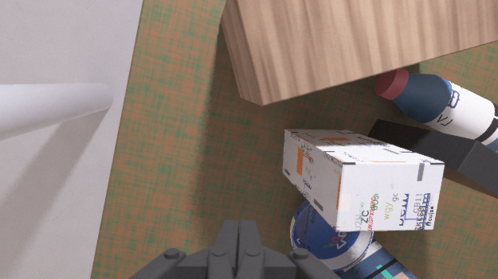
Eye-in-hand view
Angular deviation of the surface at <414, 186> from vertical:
90 degrees
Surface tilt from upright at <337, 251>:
30 degrees
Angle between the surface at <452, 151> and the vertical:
0 degrees
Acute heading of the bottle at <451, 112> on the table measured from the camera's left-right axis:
23 degrees
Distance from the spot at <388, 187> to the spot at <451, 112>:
160 mm
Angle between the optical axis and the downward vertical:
12 degrees
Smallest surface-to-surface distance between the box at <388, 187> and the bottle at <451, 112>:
41 mm
